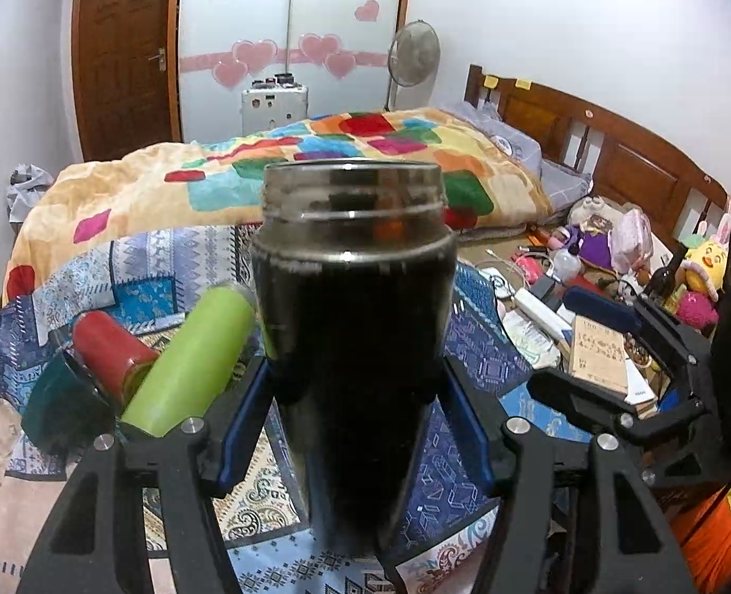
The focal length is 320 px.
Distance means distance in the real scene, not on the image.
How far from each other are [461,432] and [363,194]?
0.07 m

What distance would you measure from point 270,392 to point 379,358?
0.146 feet

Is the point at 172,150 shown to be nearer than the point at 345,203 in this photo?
No

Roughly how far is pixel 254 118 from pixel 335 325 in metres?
1.78

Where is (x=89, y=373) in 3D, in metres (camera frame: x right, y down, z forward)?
(-0.257, 0.076, 0.214)

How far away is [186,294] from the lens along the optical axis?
1.529 ft

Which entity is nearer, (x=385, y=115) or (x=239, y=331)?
(x=239, y=331)

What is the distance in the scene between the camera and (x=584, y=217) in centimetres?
90.9

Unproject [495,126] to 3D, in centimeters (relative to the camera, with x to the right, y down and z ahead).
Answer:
(55.5, -71.1, 114.9)

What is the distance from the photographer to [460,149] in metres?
0.95

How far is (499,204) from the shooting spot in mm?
851

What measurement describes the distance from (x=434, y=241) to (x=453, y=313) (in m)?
0.31

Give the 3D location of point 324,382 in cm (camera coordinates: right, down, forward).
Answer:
(-1.1, 2.3, 8.3)

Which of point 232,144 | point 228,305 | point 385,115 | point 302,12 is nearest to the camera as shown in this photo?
point 228,305

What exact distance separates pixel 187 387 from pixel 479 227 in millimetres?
823

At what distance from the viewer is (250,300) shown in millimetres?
295

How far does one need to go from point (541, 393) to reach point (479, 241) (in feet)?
2.70

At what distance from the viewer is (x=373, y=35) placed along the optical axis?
1673 mm

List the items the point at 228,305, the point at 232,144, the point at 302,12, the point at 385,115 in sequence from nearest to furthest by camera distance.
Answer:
the point at 228,305 < the point at 232,144 < the point at 385,115 < the point at 302,12

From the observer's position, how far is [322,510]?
0.12 metres

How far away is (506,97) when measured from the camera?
1242 mm

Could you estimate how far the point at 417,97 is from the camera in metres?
1.84

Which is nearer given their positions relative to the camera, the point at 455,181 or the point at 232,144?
the point at 455,181
